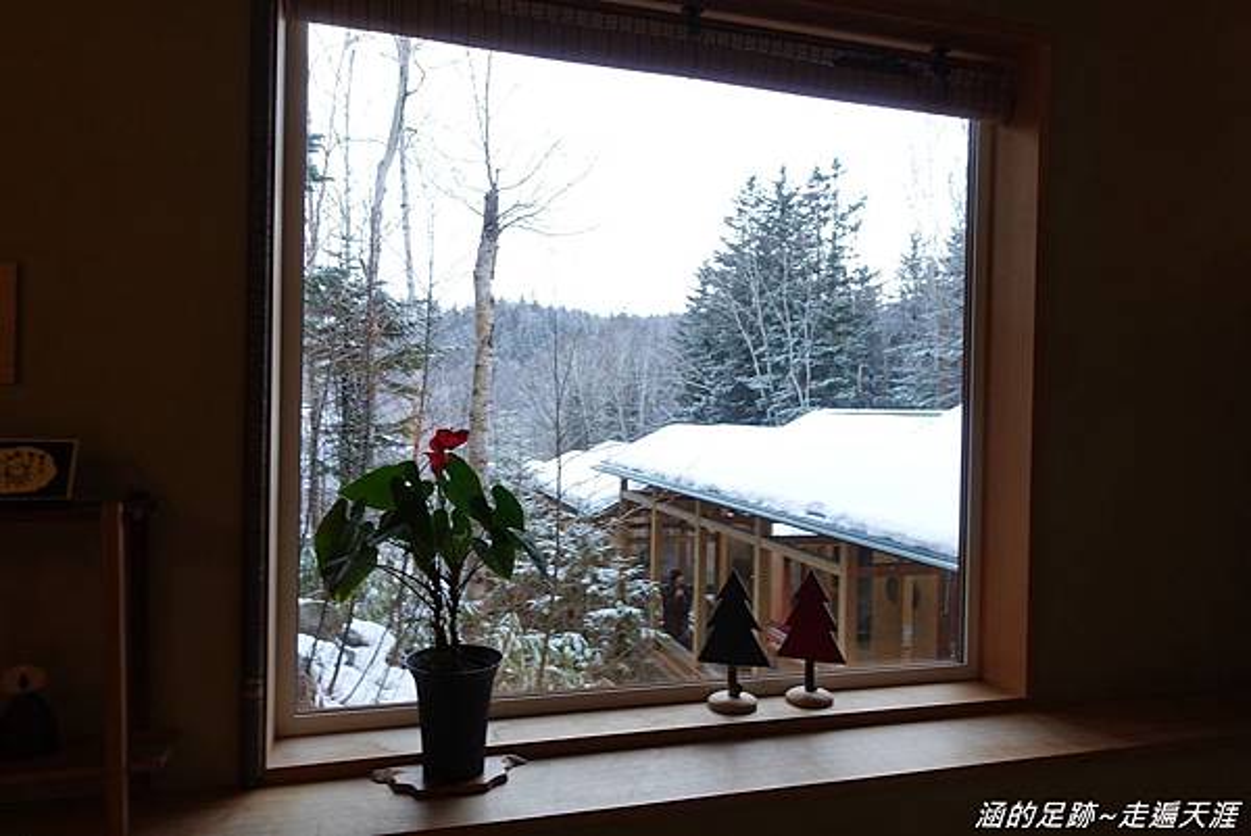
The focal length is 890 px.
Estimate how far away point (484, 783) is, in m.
1.415
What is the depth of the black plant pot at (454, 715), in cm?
139.6
